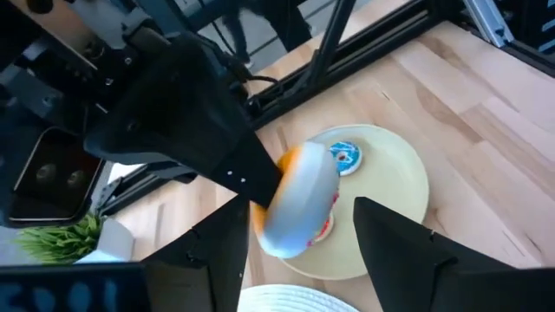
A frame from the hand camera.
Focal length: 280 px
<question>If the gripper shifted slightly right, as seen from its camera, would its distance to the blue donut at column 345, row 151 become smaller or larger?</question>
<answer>Smaller.</answer>
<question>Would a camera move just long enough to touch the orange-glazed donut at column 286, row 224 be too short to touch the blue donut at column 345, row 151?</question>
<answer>Yes.</answer>
